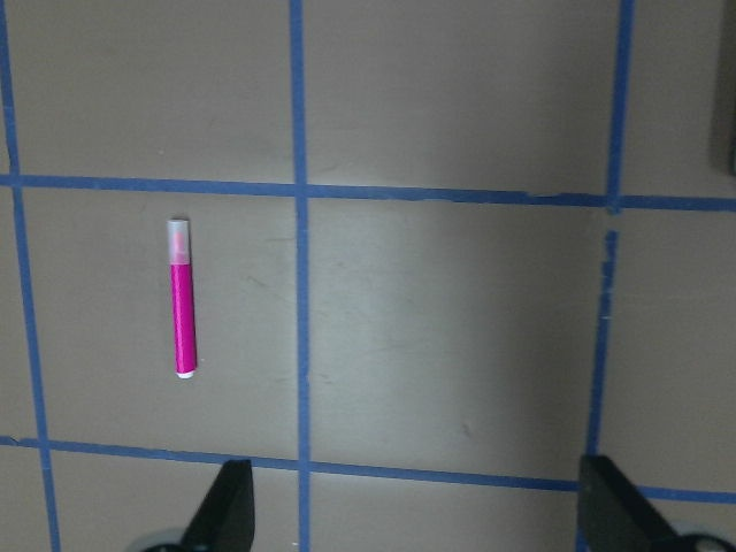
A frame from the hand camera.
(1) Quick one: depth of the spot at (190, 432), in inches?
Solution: 17.6
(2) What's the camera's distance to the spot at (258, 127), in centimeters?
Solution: 39.2
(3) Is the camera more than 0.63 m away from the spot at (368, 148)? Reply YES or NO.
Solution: NO
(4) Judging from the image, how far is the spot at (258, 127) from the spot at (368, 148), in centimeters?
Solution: 8.3
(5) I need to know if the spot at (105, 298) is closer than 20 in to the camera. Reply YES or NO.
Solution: YES
